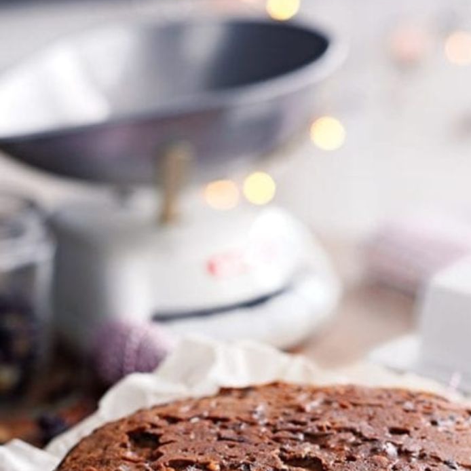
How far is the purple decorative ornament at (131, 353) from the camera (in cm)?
143.2
